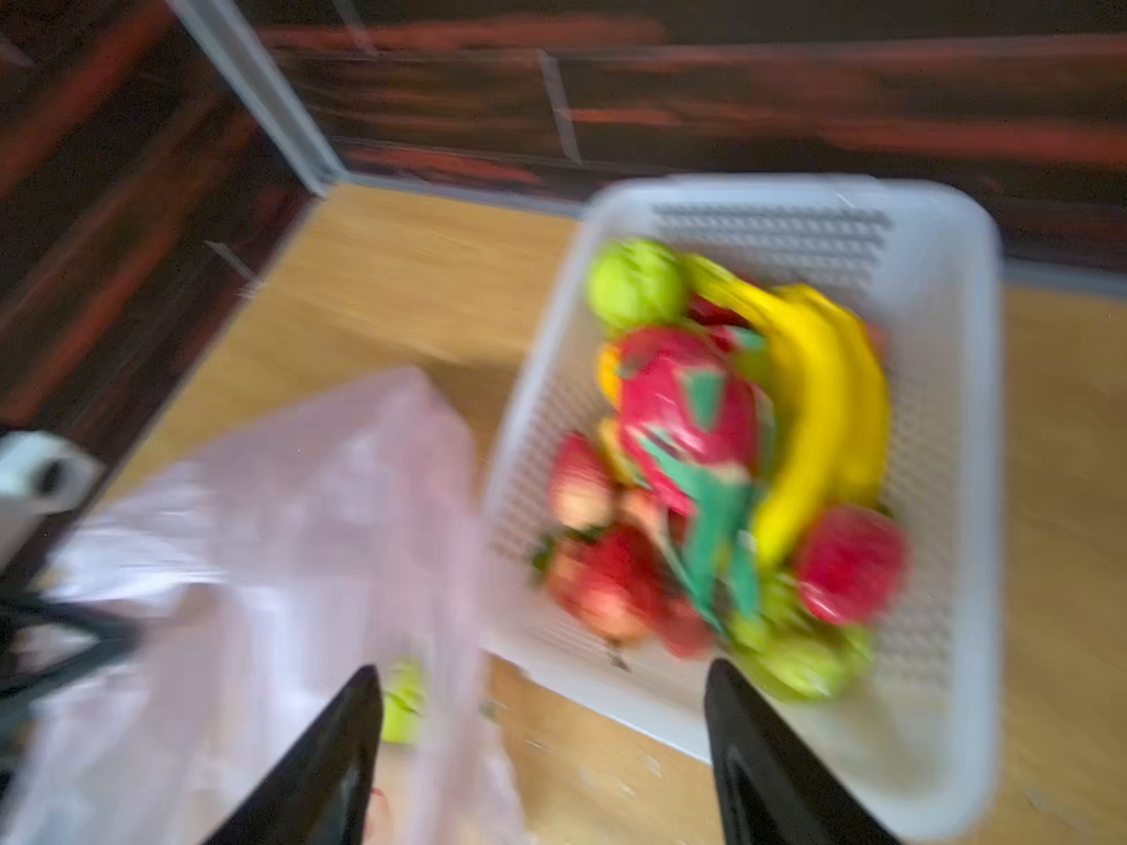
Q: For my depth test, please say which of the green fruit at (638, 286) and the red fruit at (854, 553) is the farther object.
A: green fruit
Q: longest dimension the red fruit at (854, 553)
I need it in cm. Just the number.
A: 6.5
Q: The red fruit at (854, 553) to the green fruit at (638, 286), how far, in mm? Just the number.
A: 195
